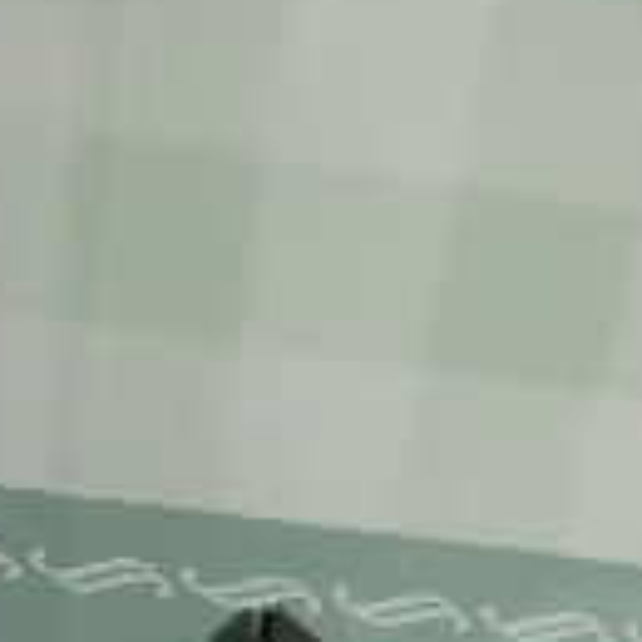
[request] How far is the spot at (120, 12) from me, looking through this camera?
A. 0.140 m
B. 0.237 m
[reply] B. 0.237 m
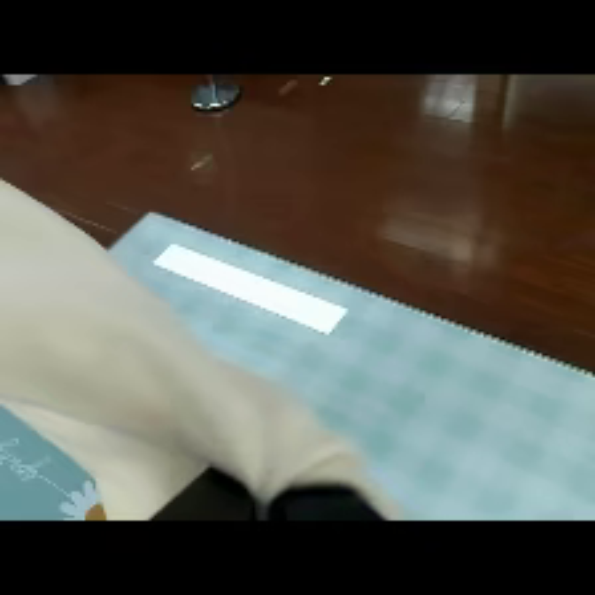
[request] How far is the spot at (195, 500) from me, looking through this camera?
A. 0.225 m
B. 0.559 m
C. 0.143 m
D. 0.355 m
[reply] C. 0.143 m
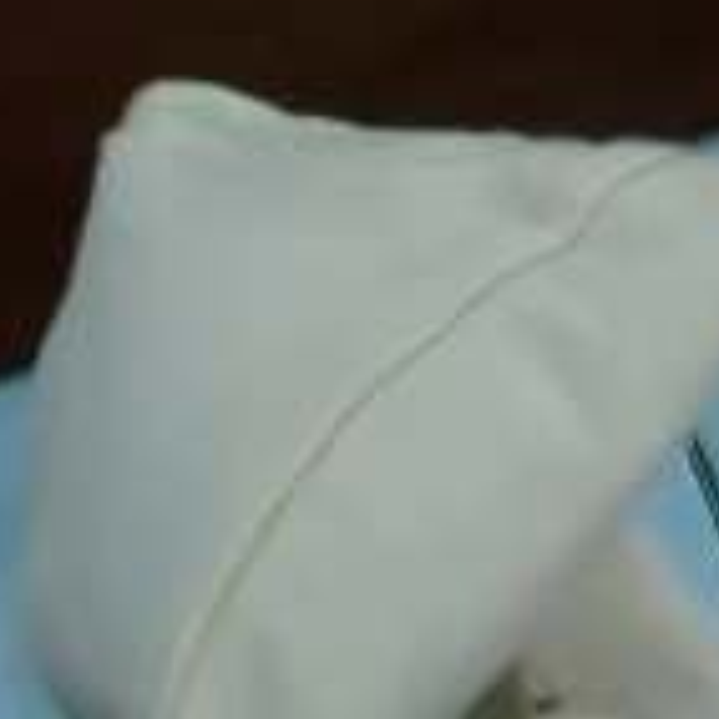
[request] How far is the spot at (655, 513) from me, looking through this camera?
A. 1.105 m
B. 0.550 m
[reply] B. 0.550 m
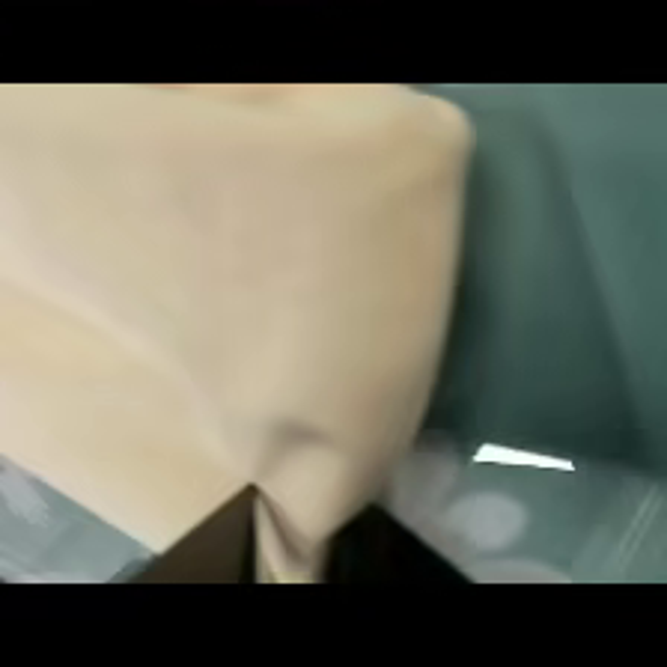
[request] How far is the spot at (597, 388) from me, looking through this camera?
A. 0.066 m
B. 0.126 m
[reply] B. 0.126 m
